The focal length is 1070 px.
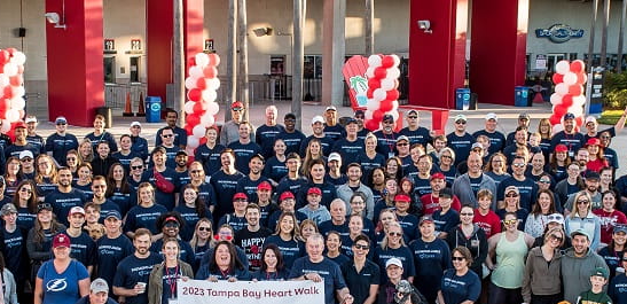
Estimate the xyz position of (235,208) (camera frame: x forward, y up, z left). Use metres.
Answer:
(12.53, -0.66, 0.91)

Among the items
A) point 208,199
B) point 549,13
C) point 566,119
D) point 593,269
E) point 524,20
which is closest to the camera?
point 593,269

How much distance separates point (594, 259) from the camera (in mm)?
11221

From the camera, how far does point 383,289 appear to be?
11.0m

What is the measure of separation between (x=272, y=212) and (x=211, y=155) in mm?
3107

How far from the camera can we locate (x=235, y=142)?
17.2 metres

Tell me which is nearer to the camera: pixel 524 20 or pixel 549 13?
pixel 524 20

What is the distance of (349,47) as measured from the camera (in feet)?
156

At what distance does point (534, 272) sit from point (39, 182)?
651cm

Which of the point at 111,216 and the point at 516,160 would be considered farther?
the point at 516,160

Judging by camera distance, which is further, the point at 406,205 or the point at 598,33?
the point at 598,33

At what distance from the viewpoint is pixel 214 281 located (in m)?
10.9

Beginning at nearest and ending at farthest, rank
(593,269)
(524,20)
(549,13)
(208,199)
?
(593,269), (208,199), (524,20), (549,13)

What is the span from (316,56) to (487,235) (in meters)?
35.3

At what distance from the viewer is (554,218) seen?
12.2 m

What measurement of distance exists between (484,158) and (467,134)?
74.2 inches

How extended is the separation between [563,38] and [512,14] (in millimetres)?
10772

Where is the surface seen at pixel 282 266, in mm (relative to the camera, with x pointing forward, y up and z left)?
(11189, -1201, 324)

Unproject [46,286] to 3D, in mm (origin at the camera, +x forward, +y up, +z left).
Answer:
(10830, -1365, 2721)

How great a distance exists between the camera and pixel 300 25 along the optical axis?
29150 millimetres

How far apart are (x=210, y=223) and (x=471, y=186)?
4158 mm

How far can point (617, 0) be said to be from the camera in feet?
190

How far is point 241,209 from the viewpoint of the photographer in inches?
492
